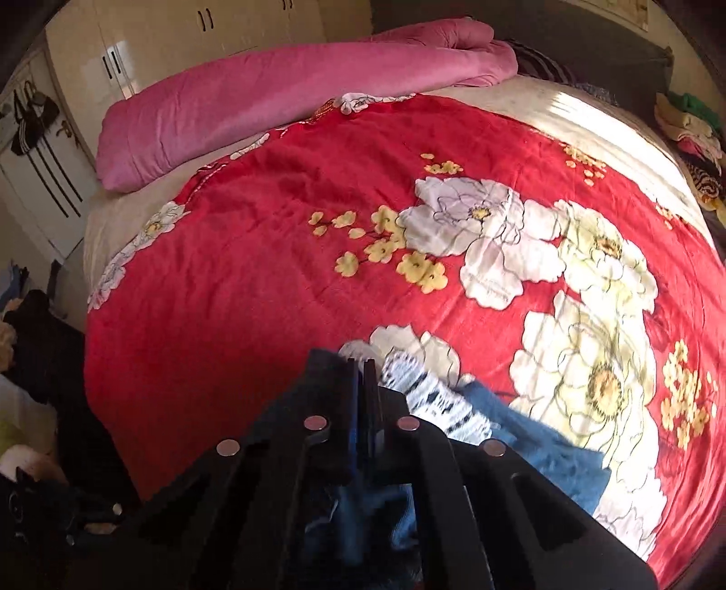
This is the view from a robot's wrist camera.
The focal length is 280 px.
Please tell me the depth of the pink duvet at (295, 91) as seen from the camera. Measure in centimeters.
45.8 centimeters or so.
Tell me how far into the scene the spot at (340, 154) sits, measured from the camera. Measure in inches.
It's roughly 13.2 inches from the lens.
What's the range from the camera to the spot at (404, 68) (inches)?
The camera is 19.7 inches from the spot at (404, 68).
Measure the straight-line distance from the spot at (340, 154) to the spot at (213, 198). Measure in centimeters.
The distance is about 18.7 centimeters.
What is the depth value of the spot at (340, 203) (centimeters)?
27.4 centimeters, roughly.
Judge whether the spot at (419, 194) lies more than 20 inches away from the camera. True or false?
false
